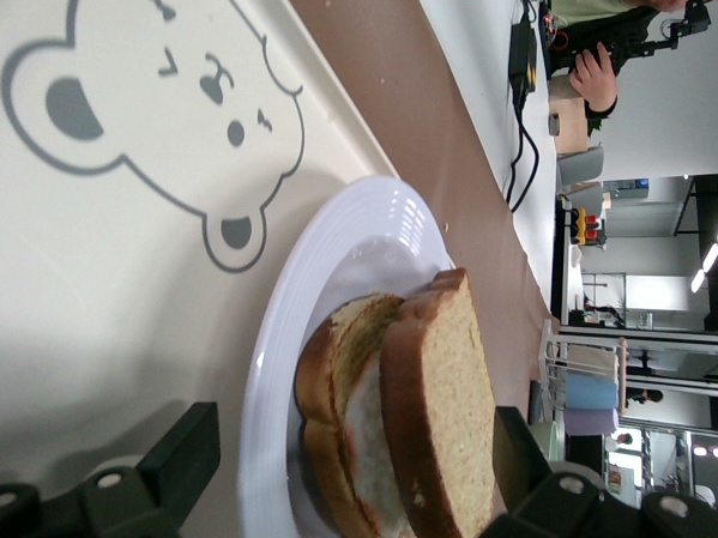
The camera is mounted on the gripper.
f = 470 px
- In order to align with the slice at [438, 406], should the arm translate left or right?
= right
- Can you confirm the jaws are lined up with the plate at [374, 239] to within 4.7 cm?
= No.
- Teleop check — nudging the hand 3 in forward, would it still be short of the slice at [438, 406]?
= No.
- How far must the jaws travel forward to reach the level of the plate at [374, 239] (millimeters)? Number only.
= 74
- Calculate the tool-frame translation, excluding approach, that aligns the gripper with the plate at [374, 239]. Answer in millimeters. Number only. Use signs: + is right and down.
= [4, -64]
